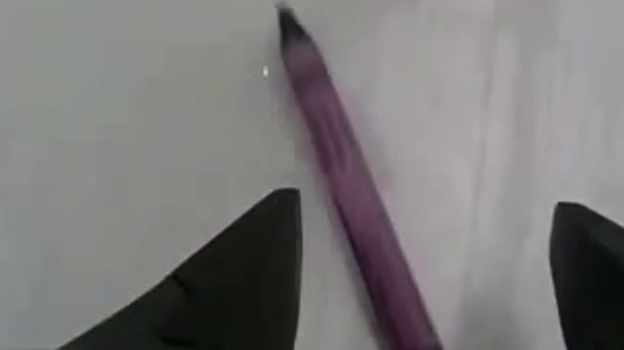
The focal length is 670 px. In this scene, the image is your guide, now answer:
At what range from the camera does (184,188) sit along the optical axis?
13.5 cm

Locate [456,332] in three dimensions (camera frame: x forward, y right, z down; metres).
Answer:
(0.126, 0.027, 0.029)

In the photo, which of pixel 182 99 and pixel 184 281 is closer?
pixel 184 281

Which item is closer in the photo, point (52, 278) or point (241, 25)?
point (52, 278)

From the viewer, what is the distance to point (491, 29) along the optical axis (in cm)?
16.1

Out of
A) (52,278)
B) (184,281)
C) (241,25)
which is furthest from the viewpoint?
(241,25)

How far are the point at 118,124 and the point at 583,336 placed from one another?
9.8cm

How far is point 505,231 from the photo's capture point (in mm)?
136

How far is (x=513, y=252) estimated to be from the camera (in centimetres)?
13.4

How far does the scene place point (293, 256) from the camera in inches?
3.68

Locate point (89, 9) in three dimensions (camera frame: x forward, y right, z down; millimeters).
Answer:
(154, -51, -38)

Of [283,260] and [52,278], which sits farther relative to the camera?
[52,278]

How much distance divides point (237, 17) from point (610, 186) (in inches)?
3.67

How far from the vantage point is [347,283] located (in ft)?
0.42

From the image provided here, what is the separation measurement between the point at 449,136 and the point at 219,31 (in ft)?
0.19

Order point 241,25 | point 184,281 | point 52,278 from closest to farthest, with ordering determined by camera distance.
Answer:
1. point 184,281
2. point 52,278
3. point 241,25

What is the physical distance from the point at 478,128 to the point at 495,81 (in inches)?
0.57

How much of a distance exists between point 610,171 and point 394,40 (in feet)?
0.19

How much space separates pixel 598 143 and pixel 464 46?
0.04m

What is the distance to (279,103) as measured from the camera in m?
0.15

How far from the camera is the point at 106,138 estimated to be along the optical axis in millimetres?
139

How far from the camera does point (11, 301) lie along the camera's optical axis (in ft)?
0.40

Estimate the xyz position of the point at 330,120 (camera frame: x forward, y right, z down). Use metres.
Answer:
(0.139, 0.004, -0.012)
